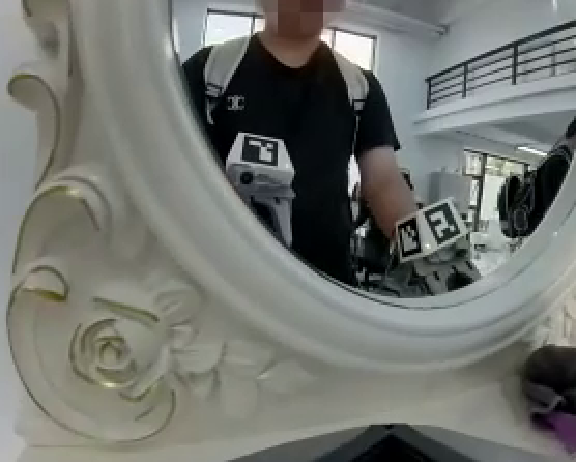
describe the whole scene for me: A white oval mirror frame with carved flowers and gold trim fills most of the view. The glass reflects someone in a black t-shirt with two grippers that have black and white square markers on them, in a bright room with windows and a railed upper level. A dark, soft-looking item with some purple sits at the right edge, and a dark shape pokes in at the bottom.
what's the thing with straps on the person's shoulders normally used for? It looks like a backpack, which is used for carrying things on your back.
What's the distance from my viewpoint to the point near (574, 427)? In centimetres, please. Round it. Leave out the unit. 18
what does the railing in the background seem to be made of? It looks like dark painted metal.
